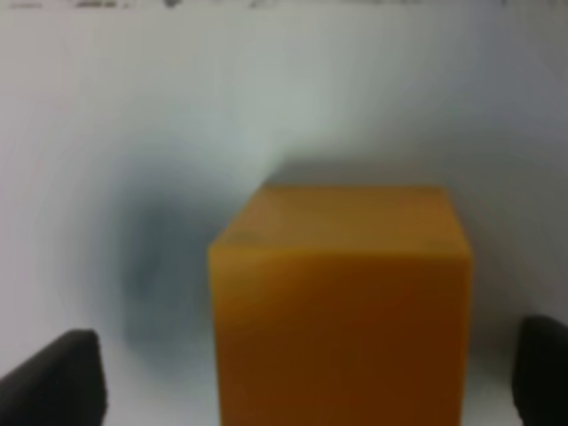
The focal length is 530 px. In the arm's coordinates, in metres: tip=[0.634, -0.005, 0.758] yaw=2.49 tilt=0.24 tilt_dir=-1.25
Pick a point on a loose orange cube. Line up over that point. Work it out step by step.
Loose orange cube: pixel (341, 301)
Going straight down, the gripper lands at: (302, 353)
Offset right in the image ≈ 0.010 m
Offset up in the image ≈ 0.024 m
Image right, in the arm's axes = (cos(yaw), sin(yaw)) = (cos(2.49), sin(2.49)) = (-0.795, 0.606)
Image up, in the arm's axes = (-sin(yaw), cos(yaw)) = (-0.606, -0.795)
Move = offset right × image right + offset up × image up = 0.010 × (-0.795, 0.606) + 0.024 × (-0.606, -0.795) = (-0.022, -0.013) m
Goal = tip + move = (0.634, -0.005) + (-0.022, -0.013) = (0.612, -0.018) m
Distance to move = √((-0.022)² + (-0.013)²) = 0.026 m
Lined up to begin with (within 0.02 m)? 0.026 ≥ 0.02, so no
